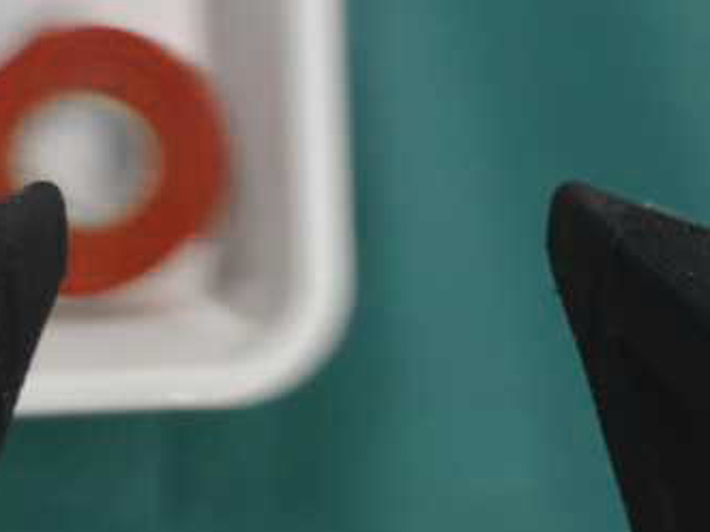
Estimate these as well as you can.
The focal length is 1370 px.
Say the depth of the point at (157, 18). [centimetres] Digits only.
37.7
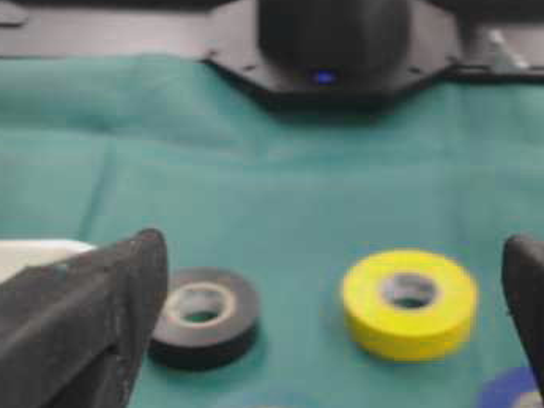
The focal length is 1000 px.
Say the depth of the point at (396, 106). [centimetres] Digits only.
77.4
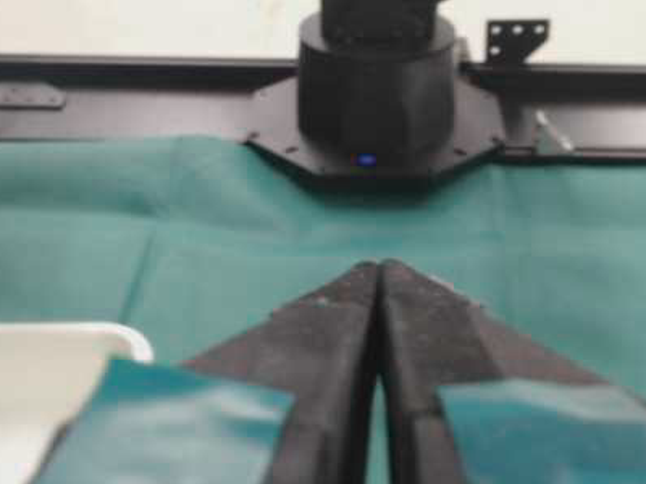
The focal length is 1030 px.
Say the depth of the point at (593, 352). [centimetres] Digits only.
61.2
